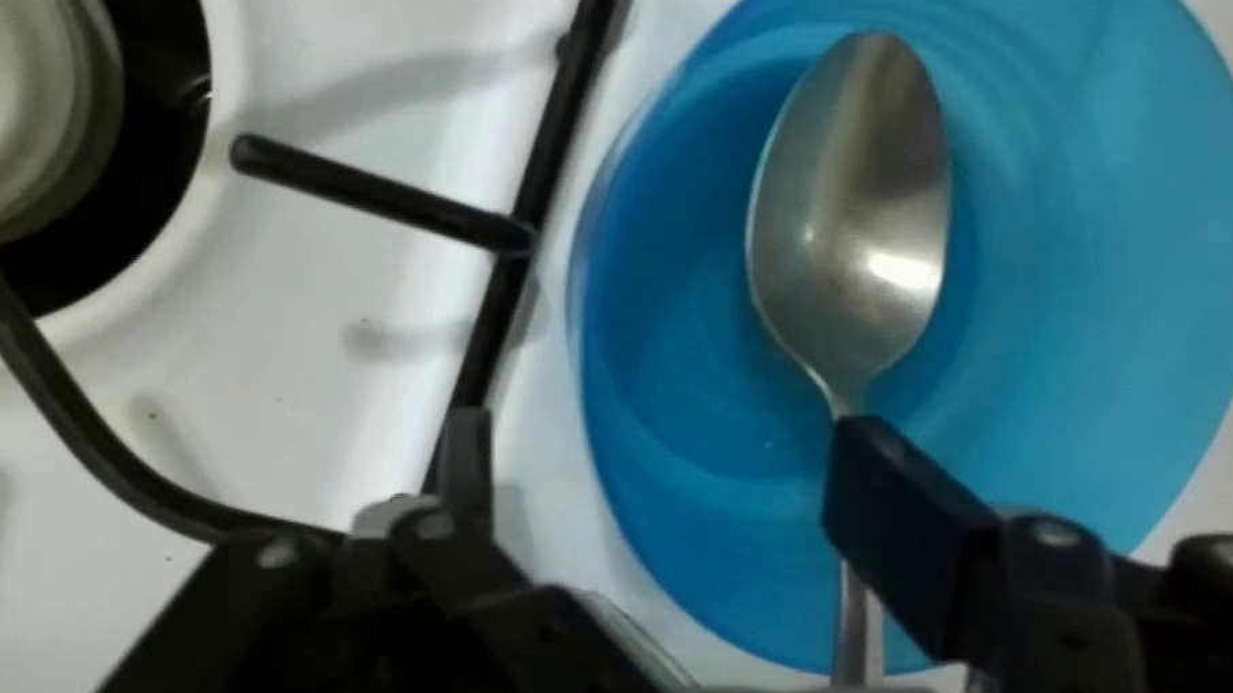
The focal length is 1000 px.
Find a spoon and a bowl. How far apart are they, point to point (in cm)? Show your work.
Spoon: at (852, 187), depth ≈ 18.4 cm
Bowl: at (1058, 391), depth ≈ 20.0 cm
Difference across the image ≈ 6.1 cm
Depth difference = 20.0 - 18.4 = 1.6 cm
Distance = √(difference across the image² + depth difference²) = √(6.1² + 1.6²) = 6.3 cm
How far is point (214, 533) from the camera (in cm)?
16.0
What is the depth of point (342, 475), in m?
0.22
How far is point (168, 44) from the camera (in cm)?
19.4
